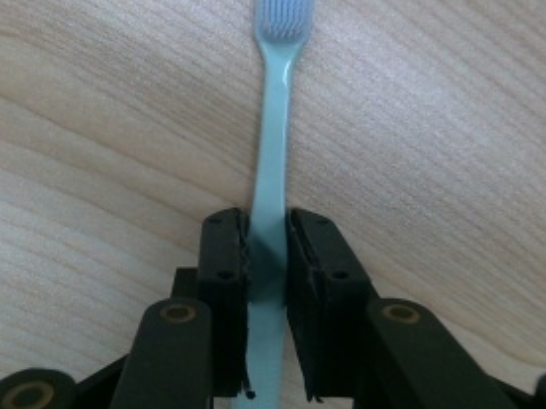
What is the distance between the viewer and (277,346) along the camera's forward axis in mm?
93

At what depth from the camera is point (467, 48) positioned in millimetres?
101

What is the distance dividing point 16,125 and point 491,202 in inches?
4.57

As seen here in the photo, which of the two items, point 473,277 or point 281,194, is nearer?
point 281,194

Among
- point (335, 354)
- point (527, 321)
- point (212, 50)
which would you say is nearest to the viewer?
point (335, 354)

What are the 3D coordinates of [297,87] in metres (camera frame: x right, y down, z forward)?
(0.005, -0.027, 0.101)

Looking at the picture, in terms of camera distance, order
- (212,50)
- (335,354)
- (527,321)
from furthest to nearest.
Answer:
(527,321)
(212,50)
(335,354)

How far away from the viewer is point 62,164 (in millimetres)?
100

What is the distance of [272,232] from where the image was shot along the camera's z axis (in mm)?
87

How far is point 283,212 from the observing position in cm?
8.9

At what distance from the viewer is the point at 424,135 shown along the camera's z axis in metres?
0.105

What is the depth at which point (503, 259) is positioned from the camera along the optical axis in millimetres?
114

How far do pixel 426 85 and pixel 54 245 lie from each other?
0.098 metres

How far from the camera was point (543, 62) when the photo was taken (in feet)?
0.339

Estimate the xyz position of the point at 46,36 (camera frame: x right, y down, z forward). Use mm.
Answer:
(-51, -38, 93)

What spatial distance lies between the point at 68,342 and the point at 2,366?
0.021 m

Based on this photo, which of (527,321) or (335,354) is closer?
(335,354)

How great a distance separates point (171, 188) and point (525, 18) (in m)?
0.088

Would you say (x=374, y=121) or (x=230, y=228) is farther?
(x=374, y=121)

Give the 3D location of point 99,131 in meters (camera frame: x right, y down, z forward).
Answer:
(-0.041, -0.017, 0.099)

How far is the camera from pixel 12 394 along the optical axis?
0.052 m

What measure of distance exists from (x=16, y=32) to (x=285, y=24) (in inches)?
2.39
